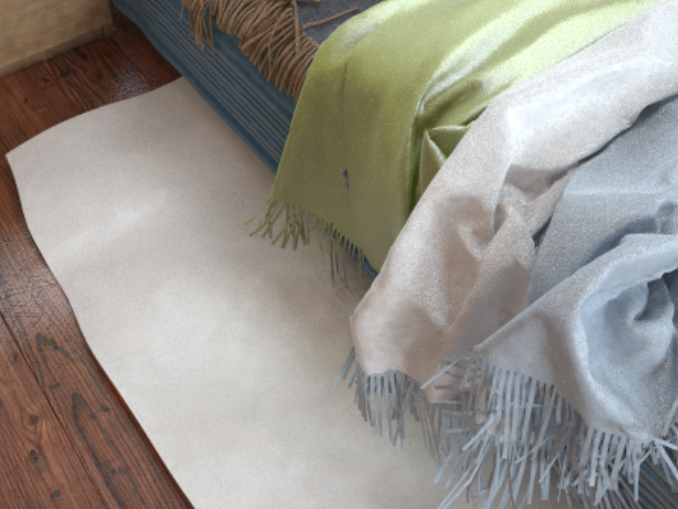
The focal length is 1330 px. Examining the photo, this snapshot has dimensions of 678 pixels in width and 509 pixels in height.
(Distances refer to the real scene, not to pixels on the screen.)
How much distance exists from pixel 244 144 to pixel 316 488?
66cm

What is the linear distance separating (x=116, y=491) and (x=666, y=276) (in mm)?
718

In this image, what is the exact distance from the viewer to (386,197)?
170 centimetres

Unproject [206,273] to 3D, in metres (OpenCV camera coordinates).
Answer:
(-0.19, 0.02, 1.96)

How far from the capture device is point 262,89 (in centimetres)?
195

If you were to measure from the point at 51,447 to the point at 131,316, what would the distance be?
206 millimetres

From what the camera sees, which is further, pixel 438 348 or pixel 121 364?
pixel 121 364

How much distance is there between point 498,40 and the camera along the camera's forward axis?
168 cm

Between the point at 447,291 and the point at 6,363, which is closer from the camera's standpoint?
the point at 447,291

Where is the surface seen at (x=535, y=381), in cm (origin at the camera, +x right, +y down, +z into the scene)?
(20, 12, 142)

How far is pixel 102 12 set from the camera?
7.90 feet

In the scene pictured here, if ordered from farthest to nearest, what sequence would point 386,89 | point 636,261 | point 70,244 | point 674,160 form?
point 70,244, point 386,89, point 674,160, point 636,261

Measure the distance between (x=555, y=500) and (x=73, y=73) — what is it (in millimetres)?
1186

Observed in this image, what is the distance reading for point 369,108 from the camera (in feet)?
5.63

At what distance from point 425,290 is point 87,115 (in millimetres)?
918

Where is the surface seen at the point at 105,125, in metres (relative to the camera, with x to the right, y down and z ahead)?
(-0.39, -0.21, 2.23)

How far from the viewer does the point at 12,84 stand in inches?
93.8

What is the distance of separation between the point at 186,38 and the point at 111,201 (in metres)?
0.29

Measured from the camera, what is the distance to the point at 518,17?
170cm

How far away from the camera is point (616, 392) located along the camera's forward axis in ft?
4.54

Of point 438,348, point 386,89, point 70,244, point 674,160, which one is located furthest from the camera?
point 70,244

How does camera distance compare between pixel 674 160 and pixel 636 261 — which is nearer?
pixel 636 261

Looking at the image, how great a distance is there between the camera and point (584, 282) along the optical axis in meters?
1.35
